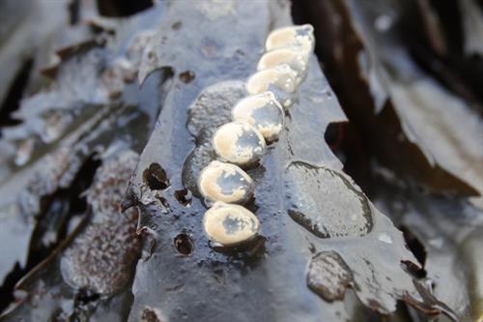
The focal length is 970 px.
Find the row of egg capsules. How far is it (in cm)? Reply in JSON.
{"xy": [252, 134], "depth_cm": 9.2}
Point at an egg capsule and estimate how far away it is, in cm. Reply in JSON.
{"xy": [230, 224], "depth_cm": 8.6}
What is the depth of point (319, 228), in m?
0.089
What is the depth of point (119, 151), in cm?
10.9
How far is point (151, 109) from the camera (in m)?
0.110
